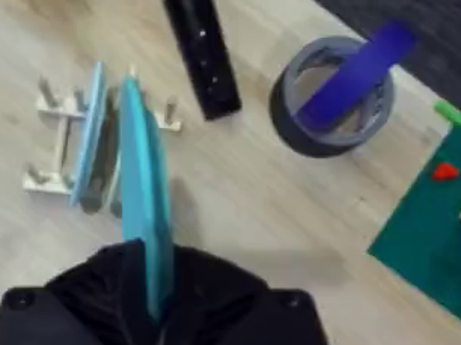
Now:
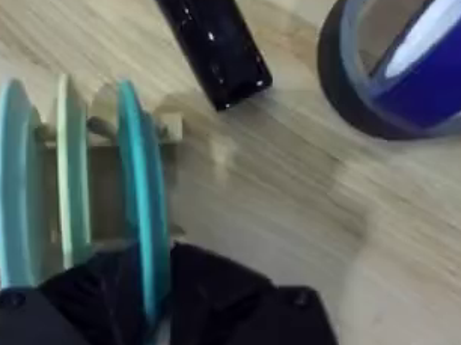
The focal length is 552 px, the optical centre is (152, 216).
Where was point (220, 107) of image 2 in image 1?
[207, 119]
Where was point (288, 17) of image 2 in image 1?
[255, 73]
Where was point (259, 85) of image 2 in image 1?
[233, 108]
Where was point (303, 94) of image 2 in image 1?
[258, 120]
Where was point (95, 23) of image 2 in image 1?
[139, 56]
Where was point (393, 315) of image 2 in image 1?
[298, 265]
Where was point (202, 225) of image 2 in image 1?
[186, 189]
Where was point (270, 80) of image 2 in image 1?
[240, 106]
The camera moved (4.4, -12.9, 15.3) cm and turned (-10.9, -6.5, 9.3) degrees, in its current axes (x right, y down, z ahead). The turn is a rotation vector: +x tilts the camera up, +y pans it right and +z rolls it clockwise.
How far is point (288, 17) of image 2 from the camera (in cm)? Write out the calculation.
Match in image 1: (255, 73)
Lens distortion: small
Corrected for the turn = (255, 73) rotated by (10.9, 6.5, -9.3) degrees = (295, -74)
Parallax in y = -74 − 17 = -91 px
Pixels from centre = -74 − 216 = -290 px
Depth = (focal length × move down − pixels from centre × move ahead) ÷ parallax = (552 × (-12.9) − (-290) × 15.3) ÷ (-91) = (-7120.8 − (-4437)) ÷ (-91) = -2683.8 ÷ (-91) = 29.5 cm
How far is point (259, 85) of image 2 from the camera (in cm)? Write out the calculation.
Match in image 1: (233, 108)
Lens distortion: small
Corrected for the turn = (233, 108) rotated by (10.9, 6.5, -9.3) degrees = (276, -29)
Parallax in y = -29 − 85 = -114 px
Pixels from centre = -29 − 216 = -245 px
Depth = (focal length × move down − pixels from centre × move ahead) ÷ parallax = (552 × (-12.9) − (-245) × 15.3) ÷ (-114) = (-7120.8 − (-3748.5)) ÷ (-114) = -3372.3 ÷ (-114) = 29.6 cm
